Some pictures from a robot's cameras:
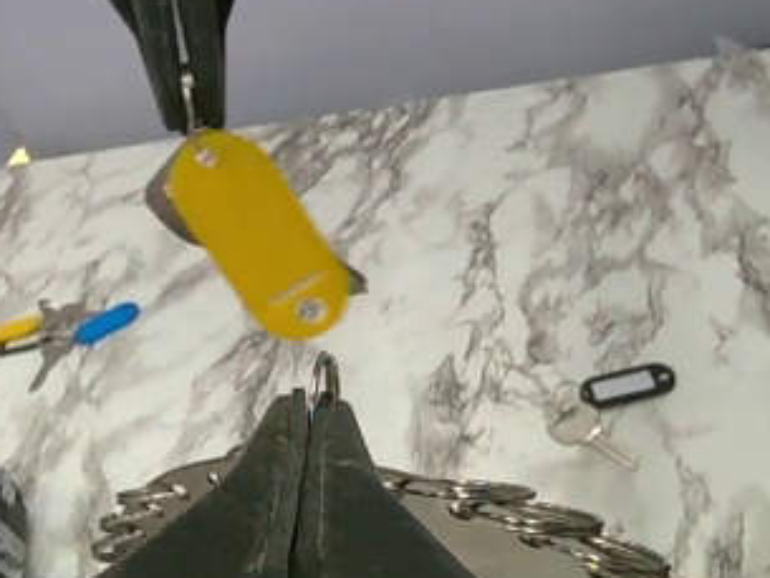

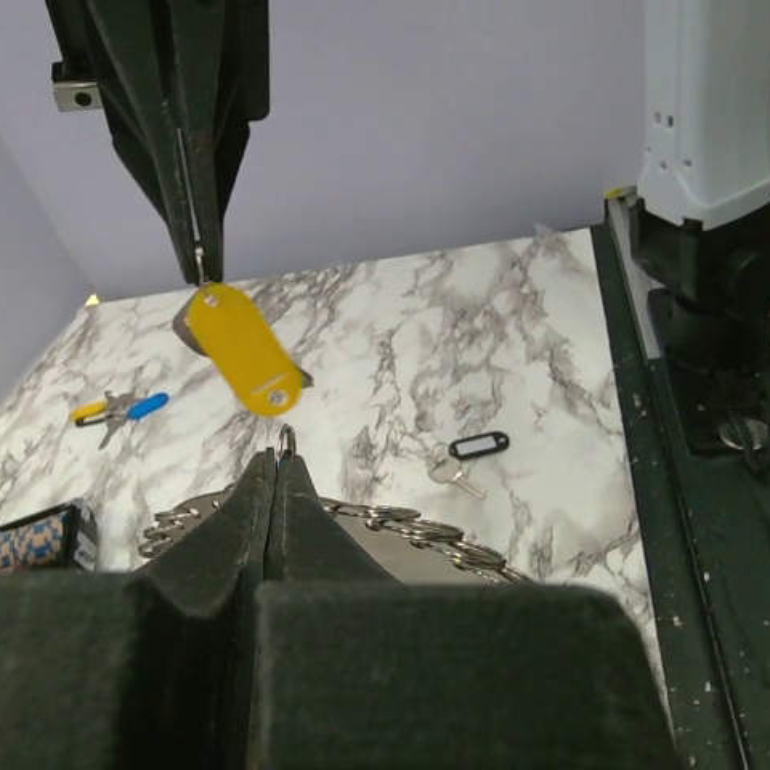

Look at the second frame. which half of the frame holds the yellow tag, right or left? Left
